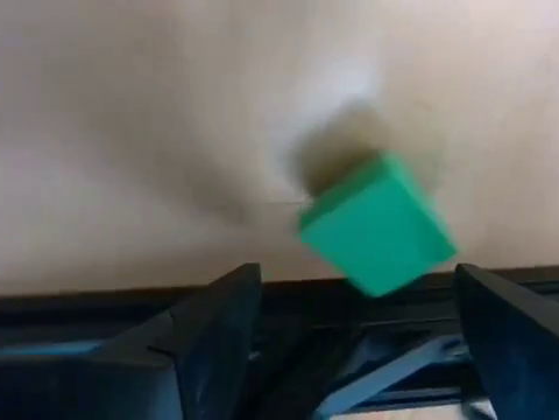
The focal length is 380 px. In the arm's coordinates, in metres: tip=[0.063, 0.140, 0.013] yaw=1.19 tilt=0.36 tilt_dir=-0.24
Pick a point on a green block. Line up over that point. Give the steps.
Green block: at (377, 228)
Spot straight below the gripper: (357, 273)
Error right in the image ≈ 0.004 m
Error up in the image ≈ 0.017 m
Image right, in the arm's axes = (cos(yaw), sin(yaw)) = (cos(1.19), sin(1.19)) = (0.372, 0.928)
Image up, in the arm's axes = (-sin(yaw), cos(yaw)) = (-0.928, 0.372)
Move = error right × image right + error up × image up = 0.004 × (0.372, 0.928) + 0.017 × (-0.928, 0.372) = (-0.014, 0.010) m
Target = tip + move = (0.063, 0.140) + (-0.014, 0.010) = (0.049, 0.150) m
Length of the move = √((-0.014)² + 0.010²) = 0.017 m
Lined up before moving (within 0.02 m)? 0.017 < 0.02, so yes
